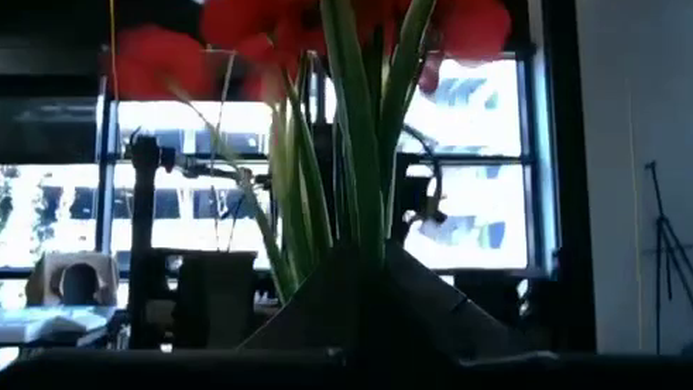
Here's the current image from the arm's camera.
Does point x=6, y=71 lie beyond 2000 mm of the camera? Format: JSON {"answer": true}
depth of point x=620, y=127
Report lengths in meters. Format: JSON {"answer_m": 3.078}
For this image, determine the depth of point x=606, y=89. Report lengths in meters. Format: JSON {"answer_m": 3.083}
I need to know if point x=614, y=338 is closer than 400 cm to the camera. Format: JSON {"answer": true}
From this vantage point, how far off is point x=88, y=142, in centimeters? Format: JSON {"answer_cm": 312.6}
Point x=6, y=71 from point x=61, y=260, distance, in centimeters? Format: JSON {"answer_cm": 146.7}
